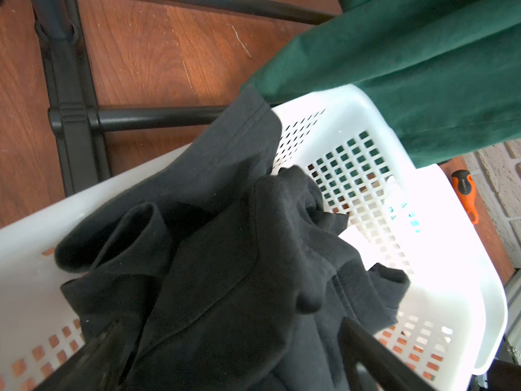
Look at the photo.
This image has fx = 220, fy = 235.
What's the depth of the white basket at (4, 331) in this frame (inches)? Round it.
It's 4 inches away.
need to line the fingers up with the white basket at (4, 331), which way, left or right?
Left, that's it.
